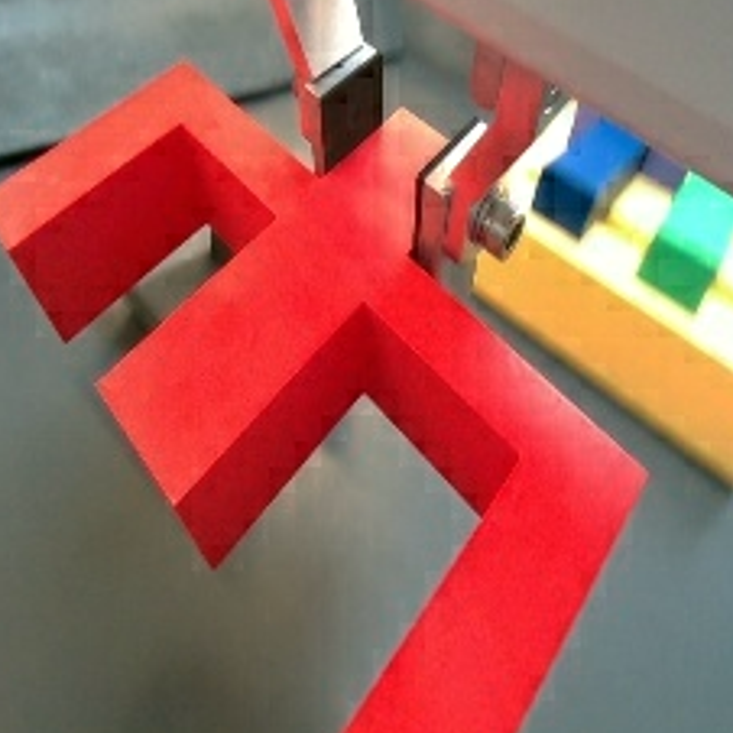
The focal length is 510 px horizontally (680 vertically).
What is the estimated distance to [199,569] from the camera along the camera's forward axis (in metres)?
0.209

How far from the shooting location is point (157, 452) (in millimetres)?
101

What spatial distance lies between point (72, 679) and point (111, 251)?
116 mm

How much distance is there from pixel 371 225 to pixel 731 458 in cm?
27.4

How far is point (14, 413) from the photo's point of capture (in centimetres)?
23.6

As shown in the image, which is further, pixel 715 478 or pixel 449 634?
pixel 715 478

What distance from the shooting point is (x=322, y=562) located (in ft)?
0.727

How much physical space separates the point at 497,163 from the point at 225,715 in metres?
0.165

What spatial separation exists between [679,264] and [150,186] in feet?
0.927

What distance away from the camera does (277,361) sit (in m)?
0.110

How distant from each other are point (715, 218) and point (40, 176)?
1.167ft

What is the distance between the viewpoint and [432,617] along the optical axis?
0.088 m

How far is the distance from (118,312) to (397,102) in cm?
38.5

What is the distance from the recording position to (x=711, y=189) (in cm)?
34.1

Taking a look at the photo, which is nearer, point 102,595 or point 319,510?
point 102,595

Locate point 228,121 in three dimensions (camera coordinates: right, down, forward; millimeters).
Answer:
(-40, -53, 145)

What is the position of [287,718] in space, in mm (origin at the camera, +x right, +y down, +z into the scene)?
(-29, 96, 183)

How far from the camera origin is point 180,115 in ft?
0.479

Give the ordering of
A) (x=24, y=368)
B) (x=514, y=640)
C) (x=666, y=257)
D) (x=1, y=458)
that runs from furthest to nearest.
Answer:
(x=666, y=257) → (x=24, y=368) → (x=1, y=458) → (x=514, y=640)

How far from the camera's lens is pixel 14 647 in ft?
0.589

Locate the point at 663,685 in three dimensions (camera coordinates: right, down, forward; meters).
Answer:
(0.128, 0.103, 0.217)

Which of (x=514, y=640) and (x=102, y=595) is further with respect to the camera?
(x=102, y=595)

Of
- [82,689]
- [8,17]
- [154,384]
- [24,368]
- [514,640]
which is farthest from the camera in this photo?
[8,17]
